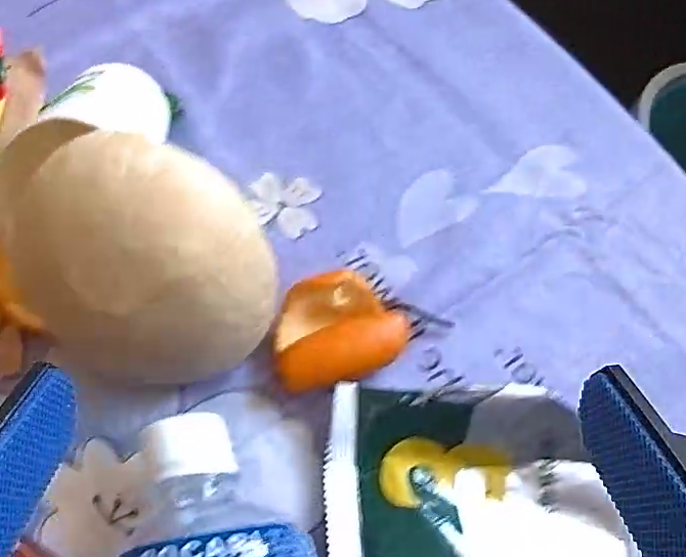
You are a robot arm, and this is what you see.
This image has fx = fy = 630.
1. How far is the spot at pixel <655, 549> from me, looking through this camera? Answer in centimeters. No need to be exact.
8
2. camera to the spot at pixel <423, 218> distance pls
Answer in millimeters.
293
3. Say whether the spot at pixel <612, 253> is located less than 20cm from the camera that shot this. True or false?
false
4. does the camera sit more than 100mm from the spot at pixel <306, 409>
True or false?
true
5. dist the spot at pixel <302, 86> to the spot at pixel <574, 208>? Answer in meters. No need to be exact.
0.16
